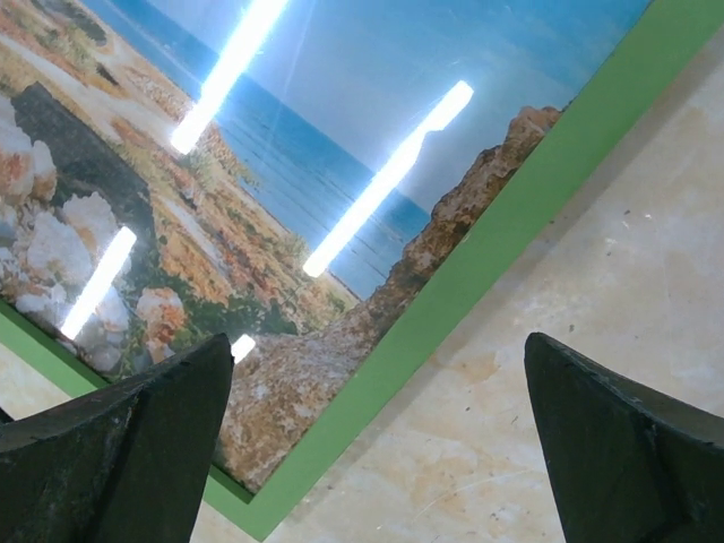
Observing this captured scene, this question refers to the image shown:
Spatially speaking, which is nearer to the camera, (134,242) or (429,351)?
(429,351)

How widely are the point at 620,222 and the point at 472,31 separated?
3.67 inches

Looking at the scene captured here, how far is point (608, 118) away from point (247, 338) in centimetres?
19.0

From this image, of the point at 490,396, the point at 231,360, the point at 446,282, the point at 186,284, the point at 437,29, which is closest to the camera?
the point at 231,360

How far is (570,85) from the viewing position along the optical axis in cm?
17.3

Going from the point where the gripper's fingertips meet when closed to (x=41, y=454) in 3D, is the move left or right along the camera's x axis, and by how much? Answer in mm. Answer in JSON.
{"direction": "left", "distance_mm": 48}

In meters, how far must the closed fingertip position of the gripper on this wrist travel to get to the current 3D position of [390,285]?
0.073

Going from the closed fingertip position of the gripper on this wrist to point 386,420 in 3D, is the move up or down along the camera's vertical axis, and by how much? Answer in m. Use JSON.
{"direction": "down", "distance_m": 0.056}

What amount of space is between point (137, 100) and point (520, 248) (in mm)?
184

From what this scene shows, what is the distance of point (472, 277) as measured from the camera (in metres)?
0.207

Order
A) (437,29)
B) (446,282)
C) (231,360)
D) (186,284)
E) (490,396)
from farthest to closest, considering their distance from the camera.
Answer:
(186,284), (490,396), (446,282), (437,29), (231,360)

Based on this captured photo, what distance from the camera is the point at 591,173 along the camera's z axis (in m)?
0.186

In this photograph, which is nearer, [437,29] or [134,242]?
[437,29]

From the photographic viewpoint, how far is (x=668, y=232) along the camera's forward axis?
184 mm

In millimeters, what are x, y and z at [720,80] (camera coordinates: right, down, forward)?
(126, -67, 163)

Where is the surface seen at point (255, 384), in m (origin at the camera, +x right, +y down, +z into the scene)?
(-0.056, 0.059, 0.261)

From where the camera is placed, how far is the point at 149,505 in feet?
0.320

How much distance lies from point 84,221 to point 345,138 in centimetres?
15.1

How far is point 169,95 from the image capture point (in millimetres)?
222

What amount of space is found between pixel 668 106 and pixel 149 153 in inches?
8.68

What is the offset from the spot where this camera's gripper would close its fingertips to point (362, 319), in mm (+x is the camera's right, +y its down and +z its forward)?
(-4, 1, 81)

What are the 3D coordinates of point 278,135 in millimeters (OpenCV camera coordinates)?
(-35, -58, 212)

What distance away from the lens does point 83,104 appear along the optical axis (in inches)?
9.39

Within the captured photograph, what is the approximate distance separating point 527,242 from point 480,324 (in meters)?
0.045

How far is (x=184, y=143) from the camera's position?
22.8 cm

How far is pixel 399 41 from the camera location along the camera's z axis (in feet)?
0.608

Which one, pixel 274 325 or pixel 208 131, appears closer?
pixel 208 131
